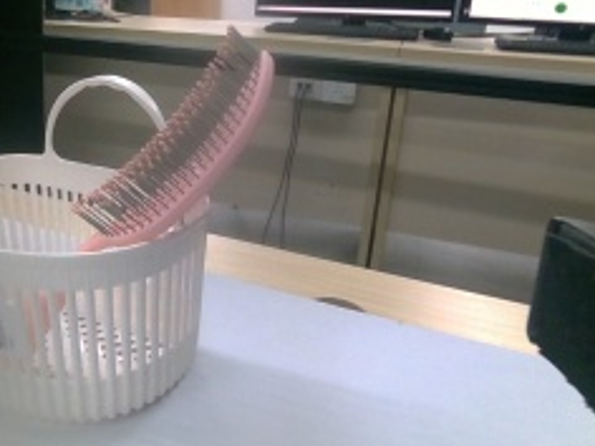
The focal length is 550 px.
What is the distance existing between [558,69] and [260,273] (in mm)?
962

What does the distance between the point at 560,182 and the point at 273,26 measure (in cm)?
89.4

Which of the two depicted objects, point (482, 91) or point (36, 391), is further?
point (482, 91)

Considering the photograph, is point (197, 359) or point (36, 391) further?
point (197, 359)

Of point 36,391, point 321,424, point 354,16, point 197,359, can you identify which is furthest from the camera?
point 354,16

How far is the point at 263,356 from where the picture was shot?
33.3 centimetres

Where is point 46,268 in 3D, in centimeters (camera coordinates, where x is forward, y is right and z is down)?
(21.8, -10.5, 1.9)

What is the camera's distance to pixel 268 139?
4.917 feet

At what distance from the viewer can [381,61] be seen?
110.2 cm

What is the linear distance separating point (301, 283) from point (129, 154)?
4.404 feet

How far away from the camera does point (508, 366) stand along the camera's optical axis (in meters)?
0.349

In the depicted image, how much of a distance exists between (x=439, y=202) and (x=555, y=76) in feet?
1.592

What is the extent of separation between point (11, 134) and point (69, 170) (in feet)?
3.860

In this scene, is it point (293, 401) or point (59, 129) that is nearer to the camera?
point (293, 401)

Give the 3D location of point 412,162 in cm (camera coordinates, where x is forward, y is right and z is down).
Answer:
(145.2, 28.4, -15.6)

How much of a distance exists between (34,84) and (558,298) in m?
1.399

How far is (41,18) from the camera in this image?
1.201m

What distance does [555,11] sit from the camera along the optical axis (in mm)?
1517

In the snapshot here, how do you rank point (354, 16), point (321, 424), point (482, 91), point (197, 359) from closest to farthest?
point (321, 424)
point (197, 359)
point (482, 91)
point (354, 16)

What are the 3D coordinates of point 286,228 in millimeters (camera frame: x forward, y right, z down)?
(1619, -39, 14)

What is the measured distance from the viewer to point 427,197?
58.15 inches

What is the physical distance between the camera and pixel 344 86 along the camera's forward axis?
1388mm

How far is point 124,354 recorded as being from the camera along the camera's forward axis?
25.3 cm
